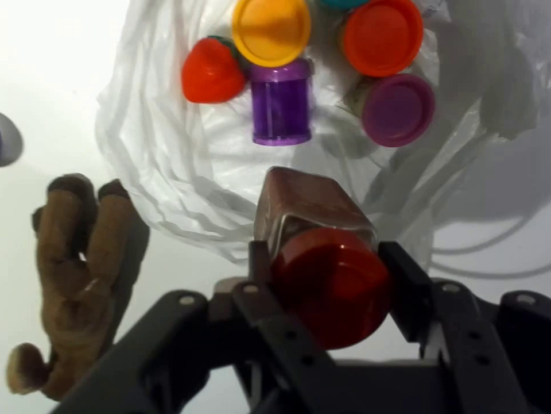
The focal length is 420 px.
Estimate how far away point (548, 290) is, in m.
0.44
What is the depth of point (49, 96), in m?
0.33
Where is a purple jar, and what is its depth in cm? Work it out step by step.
Location: (281, 84)
Opposite edges: (280, 66), (284, 145)
Apparent span = sqrt((284 - 280)**2 + (145 - 66)**2) = 79 px
Real span ~ 5.5 cm
Distance from the camera = focal length * real span / apparent span = 420 * 5.5 / 79 = 29.2 cm
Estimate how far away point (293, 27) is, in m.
0.27
